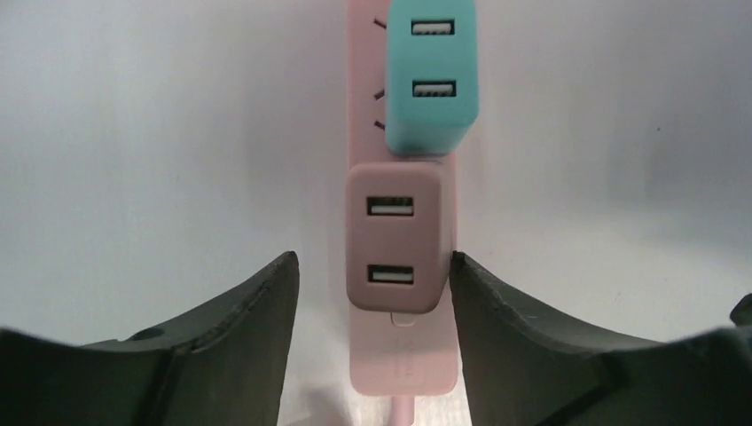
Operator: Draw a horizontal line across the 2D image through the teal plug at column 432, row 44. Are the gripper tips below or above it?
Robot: Below
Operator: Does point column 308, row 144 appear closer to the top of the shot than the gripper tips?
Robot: Yes
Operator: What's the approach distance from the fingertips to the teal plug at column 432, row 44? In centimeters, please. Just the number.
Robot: 2.4
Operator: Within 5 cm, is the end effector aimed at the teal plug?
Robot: No
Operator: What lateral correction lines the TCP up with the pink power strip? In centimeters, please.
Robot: right by 1.2
